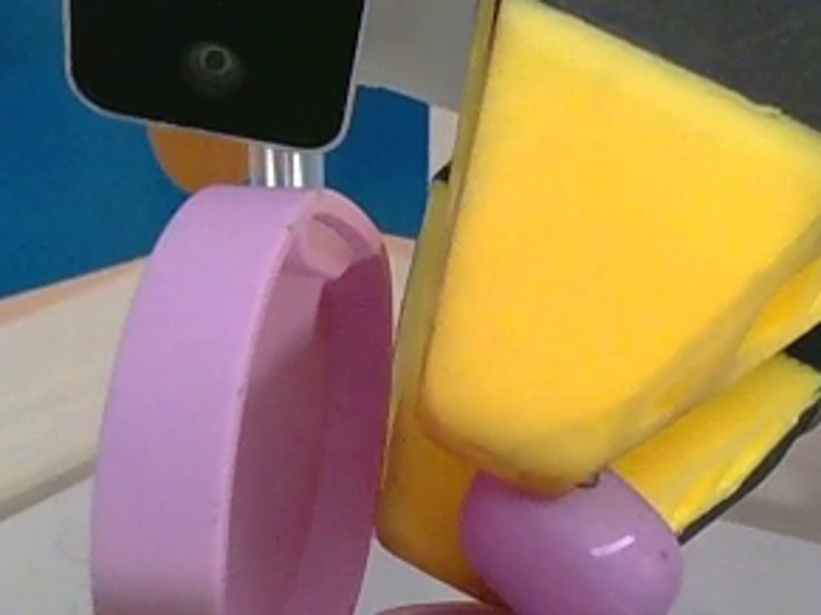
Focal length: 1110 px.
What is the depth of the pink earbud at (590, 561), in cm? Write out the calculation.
True size ≈ 1.8 cm
Endpoints: (473, 564), (681, 559)
Size in pixels = √((681 - 473)² + (564 - 559)²) = 208 px
Distance = focal length × true size / size in pixels = 1110 × 1.8 / 208 = 9.6 cm
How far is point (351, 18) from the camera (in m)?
0.158
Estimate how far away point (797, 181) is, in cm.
9.0
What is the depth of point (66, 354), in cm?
73.5
